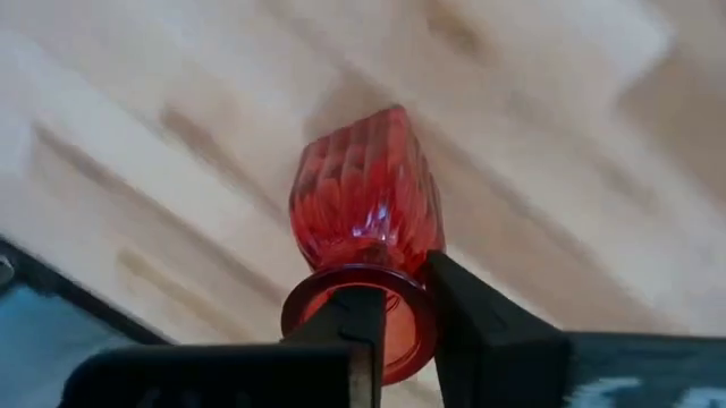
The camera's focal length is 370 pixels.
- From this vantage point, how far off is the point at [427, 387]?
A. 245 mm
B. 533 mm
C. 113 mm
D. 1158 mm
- A
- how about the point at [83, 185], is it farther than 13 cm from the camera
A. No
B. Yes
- B
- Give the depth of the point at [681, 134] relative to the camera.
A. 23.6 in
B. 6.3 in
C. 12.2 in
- B
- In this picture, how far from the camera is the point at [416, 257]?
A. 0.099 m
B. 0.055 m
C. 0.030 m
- A
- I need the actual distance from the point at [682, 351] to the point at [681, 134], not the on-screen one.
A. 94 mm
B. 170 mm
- B
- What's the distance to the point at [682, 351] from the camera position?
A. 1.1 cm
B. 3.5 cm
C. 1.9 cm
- B
